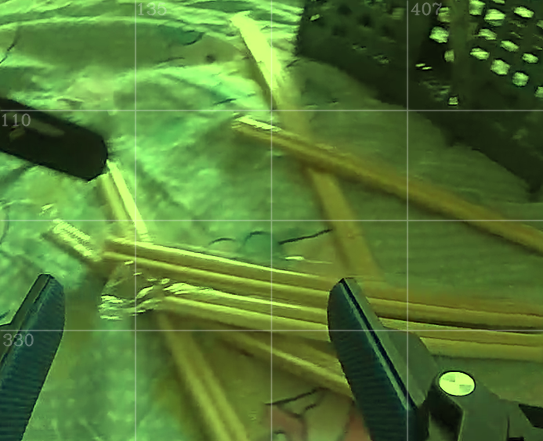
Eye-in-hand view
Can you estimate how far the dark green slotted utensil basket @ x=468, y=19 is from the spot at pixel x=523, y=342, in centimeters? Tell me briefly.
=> 15.2 cm
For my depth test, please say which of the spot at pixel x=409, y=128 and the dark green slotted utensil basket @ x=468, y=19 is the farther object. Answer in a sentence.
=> It would be the spot at pixel x=409, y=128.
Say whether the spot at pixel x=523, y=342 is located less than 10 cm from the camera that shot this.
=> no
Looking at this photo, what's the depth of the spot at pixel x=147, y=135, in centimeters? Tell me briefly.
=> About 22.1 cm from the camera.
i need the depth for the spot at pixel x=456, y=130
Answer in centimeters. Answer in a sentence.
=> It's about 25.6 cm away.
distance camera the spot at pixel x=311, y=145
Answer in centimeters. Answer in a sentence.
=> Its depth is about 22.1 cm.
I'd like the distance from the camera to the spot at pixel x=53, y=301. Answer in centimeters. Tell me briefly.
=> Maybe 10.5 cm.
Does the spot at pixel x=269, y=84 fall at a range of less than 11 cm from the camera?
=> no
